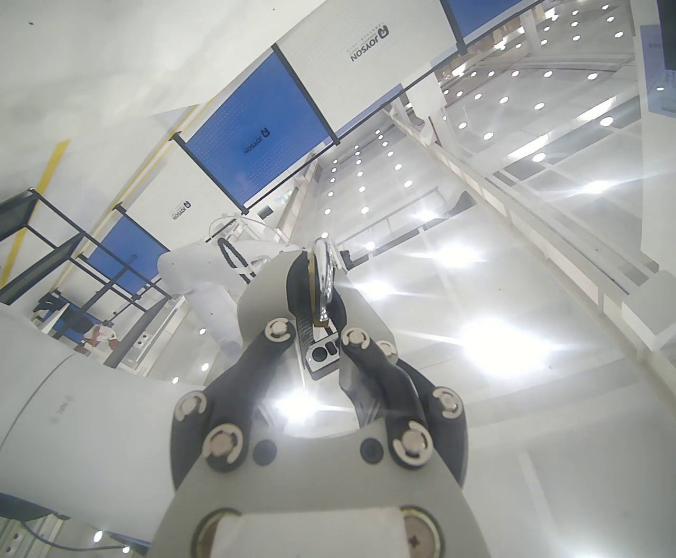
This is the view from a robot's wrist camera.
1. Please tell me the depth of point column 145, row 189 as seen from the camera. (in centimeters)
343.0 centimeters
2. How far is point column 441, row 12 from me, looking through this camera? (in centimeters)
198.1 centimeters
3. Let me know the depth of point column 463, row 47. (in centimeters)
211.7 centimeters
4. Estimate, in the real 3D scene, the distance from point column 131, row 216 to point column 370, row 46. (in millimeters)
3882 millimeters
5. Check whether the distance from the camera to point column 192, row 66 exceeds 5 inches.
Yes
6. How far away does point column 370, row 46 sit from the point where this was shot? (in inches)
86.5 inches
